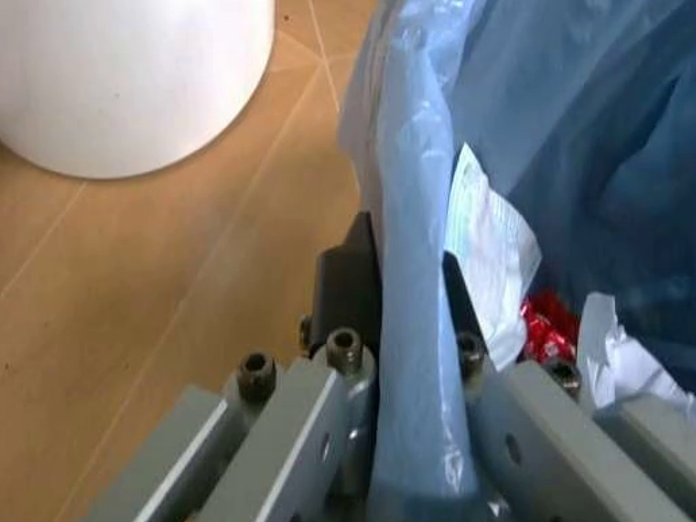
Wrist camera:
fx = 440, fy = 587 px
Query: In this picture, how far from the camera is pixel (398,43)? Use mm.
Result: Pixel (398,43) sits about 97 mm away.
Query: In this picture, how far from the camera is pixel (347,42)? Use mm.
Result: Pixel (347,42) sits about 533 mm away.
Query: In this picture, how far from the camera is pixel (544,42)? Use mm.
Result: Pixel (544,42) sits about 165 mm away.
Query: In this picture, how far from the camera is pixel (112,204)? Use mm.
Result: Pixel (112,204) sits about 431 mm away.
Query: In this picture, how far from the camera is pixel (166,105)? Use mm.
Result: Pixel (166,105) sits about 387 mm away.
